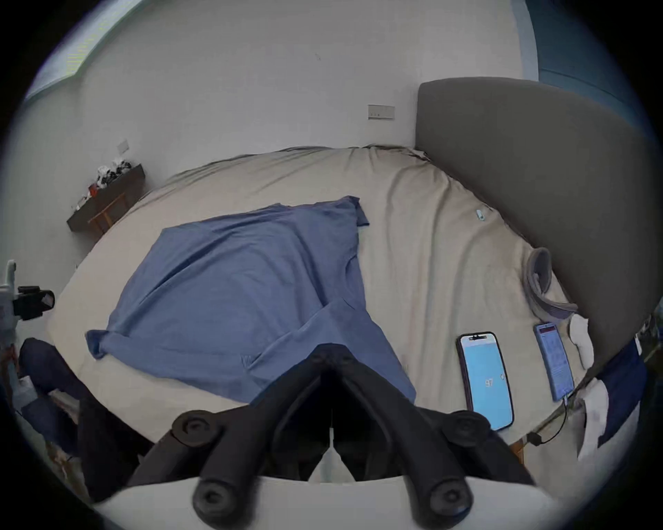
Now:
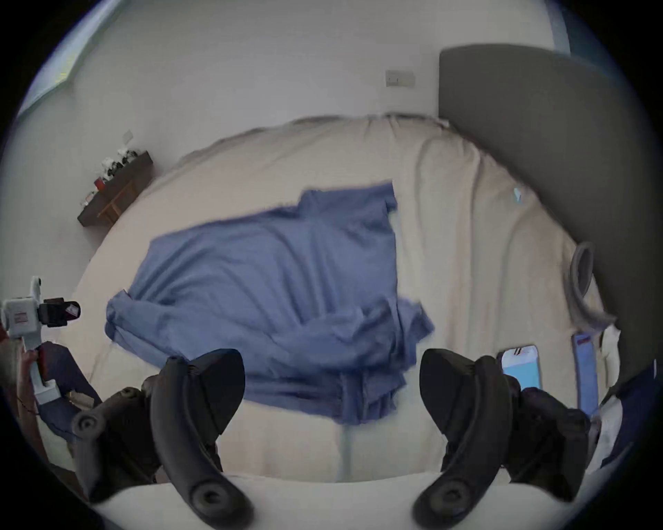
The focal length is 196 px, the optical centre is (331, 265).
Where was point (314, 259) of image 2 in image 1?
[298, 266]
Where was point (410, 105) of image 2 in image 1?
[389, 137]
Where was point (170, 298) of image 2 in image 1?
moved
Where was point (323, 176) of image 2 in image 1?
[307, 201]
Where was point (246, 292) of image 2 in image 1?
[240, 291]
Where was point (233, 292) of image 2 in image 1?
[229, 291]
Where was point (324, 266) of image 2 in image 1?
[307, 272]
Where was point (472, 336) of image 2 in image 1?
[433, 323]
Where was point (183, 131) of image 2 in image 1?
[177, 149]
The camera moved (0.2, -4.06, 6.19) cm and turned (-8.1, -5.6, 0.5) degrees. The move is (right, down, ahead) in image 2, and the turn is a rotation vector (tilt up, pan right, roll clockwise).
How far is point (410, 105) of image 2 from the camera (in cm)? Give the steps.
In image 1: (389, 137)
Lens distortion: too large to triangulate
Depth by eye ≈ 88.9 cm
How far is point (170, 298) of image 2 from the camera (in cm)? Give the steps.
In image 1: it moved, so can't triangulate
Depth by eye ≈ 29.0 cm
